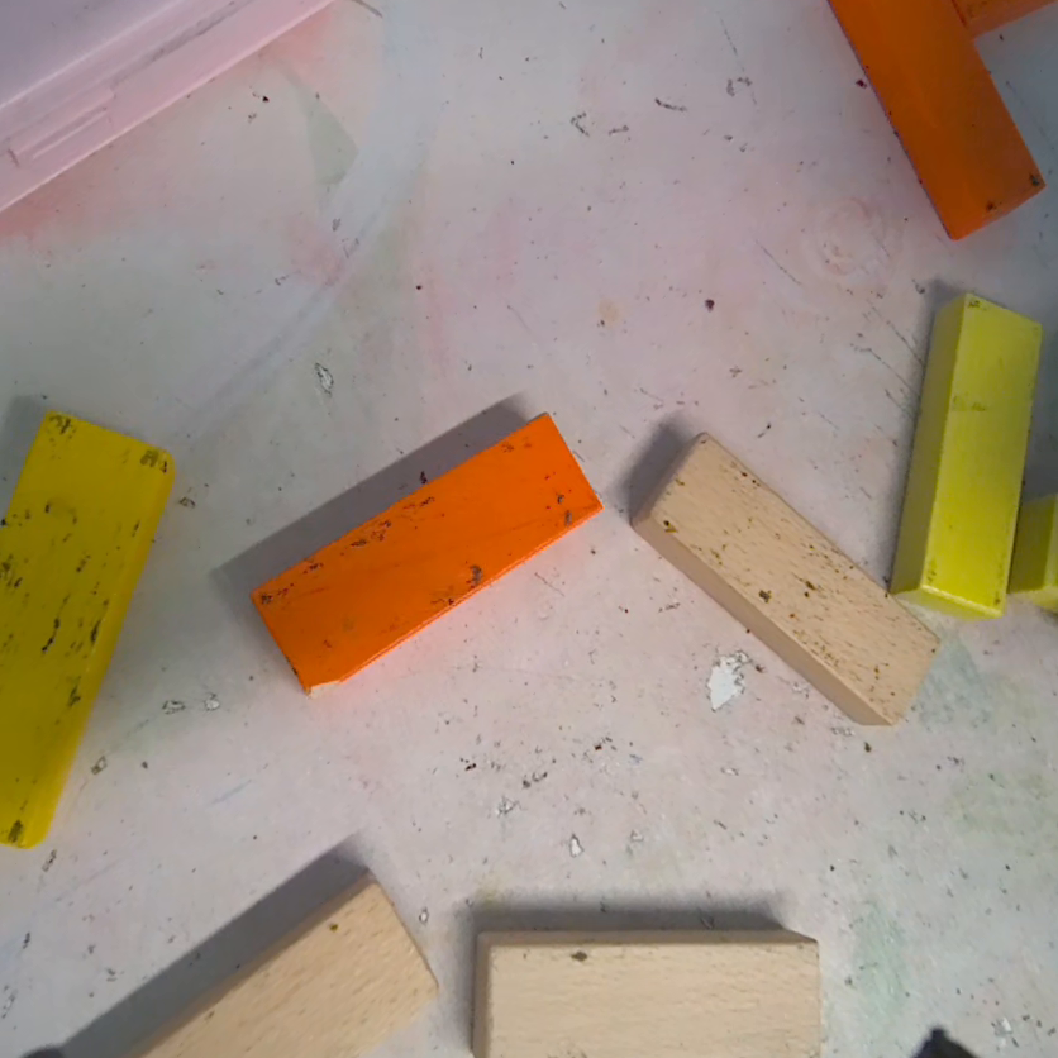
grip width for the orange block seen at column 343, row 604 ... 2.7 centimetres
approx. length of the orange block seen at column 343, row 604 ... 8.6 centimetres
